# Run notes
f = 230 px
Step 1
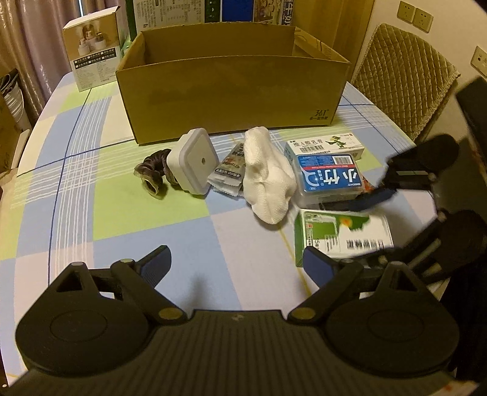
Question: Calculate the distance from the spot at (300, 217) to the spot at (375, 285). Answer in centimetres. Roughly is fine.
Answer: About 15 cm, straight-line.

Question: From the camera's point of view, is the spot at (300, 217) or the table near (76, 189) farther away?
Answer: I think the table near (76, 189).

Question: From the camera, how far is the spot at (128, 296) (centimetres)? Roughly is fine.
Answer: 7 cm.

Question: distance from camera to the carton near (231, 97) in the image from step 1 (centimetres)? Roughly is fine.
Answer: It's roughly 30 cm from the lens.

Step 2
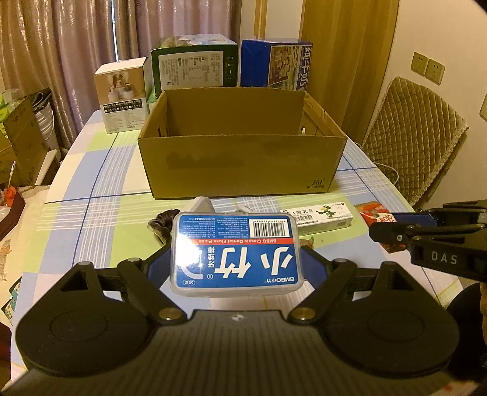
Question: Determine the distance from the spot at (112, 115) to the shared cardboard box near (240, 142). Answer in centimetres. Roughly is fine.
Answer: Roughly 42 cm.

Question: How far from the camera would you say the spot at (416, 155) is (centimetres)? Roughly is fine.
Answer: 70 cm, roughly.

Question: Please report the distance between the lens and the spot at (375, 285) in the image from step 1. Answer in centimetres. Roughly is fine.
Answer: Looks like 8 cm.

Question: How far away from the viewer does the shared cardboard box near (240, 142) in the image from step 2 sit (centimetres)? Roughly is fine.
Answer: About 33 cm.

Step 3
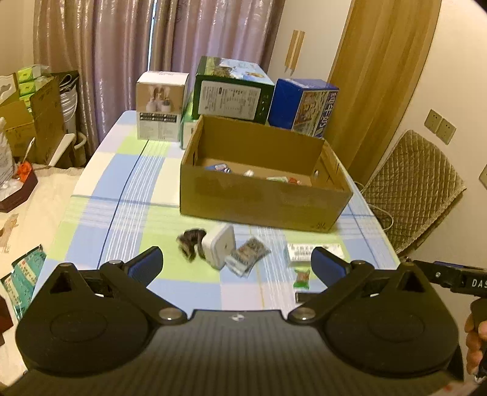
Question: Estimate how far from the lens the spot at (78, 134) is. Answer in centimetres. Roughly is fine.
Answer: Approximately 143 cm.

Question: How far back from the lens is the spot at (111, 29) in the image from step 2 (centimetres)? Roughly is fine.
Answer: About 98 cm from the camera.

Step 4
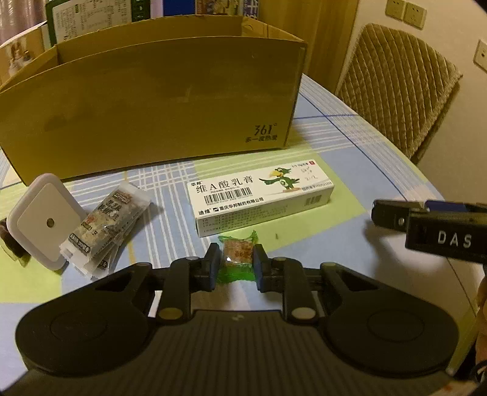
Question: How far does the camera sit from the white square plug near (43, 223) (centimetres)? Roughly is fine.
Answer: Its depth is about 13 cm.

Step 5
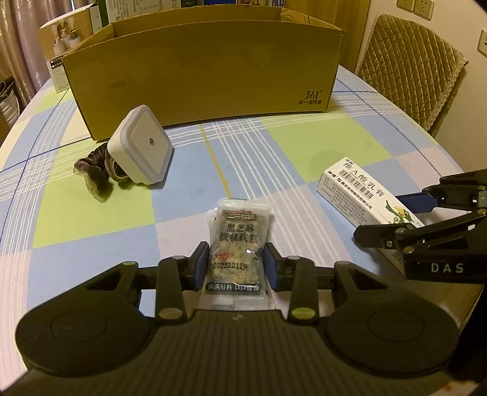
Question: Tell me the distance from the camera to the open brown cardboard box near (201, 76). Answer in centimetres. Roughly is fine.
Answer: Around 23 cm.

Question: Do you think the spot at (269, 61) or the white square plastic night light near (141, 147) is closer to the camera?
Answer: It looks like the white square plastic night light near (141, 147) is nearer.

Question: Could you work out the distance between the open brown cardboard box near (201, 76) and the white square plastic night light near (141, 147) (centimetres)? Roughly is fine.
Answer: About 11 cm apart.

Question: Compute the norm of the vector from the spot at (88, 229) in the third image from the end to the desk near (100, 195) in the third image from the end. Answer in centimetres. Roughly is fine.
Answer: That's roughly 10 cm.

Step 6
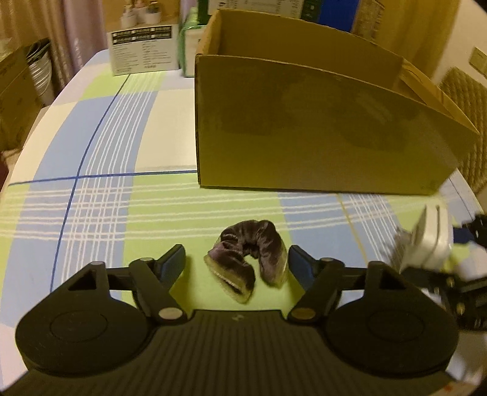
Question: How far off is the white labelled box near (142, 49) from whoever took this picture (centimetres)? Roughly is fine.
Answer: 32 cm from the camera.

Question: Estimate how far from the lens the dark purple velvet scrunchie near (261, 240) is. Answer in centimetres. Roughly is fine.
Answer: I'd say 16 cm.

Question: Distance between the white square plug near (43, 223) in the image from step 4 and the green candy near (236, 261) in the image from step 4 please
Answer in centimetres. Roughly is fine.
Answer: Somewhere around 16 cm.

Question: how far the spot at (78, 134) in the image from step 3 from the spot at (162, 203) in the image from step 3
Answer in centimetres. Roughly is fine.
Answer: The distance is about 153 cm.

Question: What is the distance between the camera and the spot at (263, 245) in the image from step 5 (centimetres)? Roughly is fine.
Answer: 15 cm.

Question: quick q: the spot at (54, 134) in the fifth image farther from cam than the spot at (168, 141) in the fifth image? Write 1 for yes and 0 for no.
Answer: 1

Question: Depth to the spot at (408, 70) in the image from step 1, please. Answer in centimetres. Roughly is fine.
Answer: I'd say 60 cm.

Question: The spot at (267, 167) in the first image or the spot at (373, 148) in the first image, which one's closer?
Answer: the spot at (267, 167) in the first image

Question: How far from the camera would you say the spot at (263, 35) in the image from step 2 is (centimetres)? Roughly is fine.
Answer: Close to 92 cm.

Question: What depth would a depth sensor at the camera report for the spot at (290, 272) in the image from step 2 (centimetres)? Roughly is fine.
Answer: 13 cm.

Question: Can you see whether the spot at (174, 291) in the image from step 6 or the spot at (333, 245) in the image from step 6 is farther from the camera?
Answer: The spot at (333, 245) in the image from step 6 is more distant.

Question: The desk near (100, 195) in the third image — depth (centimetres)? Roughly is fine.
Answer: Depth: 45 cm.

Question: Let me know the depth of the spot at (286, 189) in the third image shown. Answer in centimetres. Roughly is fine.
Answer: I'd estimate 41 cm.

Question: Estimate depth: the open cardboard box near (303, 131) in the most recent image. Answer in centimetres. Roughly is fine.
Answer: Estimated at 16 cm.

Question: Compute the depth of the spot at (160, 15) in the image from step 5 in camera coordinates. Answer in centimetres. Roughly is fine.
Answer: The depth is 30 cm.

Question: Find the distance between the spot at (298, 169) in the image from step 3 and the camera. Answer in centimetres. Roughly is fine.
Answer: Around 64 cm.

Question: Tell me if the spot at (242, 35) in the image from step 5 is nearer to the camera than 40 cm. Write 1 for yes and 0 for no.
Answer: 1

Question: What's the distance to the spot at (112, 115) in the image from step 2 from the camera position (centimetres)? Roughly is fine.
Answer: Maybe 52 cm.

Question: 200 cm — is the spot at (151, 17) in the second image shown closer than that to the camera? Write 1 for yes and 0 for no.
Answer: 1

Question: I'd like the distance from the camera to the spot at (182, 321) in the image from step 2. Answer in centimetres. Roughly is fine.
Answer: About 6 cm from the camera.

